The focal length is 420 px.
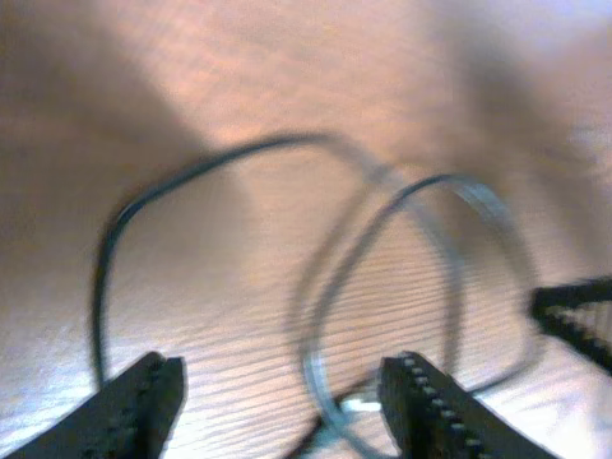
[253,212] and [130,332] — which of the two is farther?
[253,212]

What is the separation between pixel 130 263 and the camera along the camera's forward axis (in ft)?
0.46

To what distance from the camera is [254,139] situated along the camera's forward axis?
0.17 m

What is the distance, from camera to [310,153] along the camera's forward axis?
19.2 cm

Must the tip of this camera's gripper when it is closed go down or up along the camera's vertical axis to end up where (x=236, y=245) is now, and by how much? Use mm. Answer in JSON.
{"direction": "up", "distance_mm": 27}

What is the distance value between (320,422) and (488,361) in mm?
138

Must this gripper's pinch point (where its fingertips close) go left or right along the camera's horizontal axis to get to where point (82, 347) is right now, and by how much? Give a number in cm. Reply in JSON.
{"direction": "left", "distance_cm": 6.7}

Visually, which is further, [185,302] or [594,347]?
[594,347]

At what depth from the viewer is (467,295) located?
10.21 inches

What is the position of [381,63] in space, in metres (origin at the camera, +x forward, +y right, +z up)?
(0.225, 0.040, 0.089)

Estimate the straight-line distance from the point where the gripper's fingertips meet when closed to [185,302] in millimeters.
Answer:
70

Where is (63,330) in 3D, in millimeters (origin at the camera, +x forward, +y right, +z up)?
(128, -78, -32)

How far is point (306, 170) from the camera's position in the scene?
190 mm

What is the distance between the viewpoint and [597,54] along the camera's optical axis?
40.7cm

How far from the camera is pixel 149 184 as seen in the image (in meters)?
0.15

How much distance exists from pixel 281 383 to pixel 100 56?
0.14 meters

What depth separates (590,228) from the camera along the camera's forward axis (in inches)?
14.74

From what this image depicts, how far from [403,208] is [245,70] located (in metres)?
0.11

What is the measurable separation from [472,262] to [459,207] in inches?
1.40

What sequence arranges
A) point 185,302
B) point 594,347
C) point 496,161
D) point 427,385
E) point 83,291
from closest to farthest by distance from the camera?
point 427,385 < point 83,291 < point 185,302 < point 594,347 < point 496,161

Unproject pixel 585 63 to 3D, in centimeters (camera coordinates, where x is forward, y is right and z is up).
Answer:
(39.0, 25.5, 15.2)

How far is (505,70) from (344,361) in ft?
0.79

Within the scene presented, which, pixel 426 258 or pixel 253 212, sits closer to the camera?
pixel 253 212

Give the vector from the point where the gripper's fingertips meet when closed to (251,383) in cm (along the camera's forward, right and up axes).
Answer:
(7.2, -1.6, -2.9)

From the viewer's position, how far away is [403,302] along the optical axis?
0.22m

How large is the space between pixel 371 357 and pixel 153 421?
0.14 meters

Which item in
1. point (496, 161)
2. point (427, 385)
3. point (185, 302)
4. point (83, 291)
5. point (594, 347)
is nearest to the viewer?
point (427, 385)
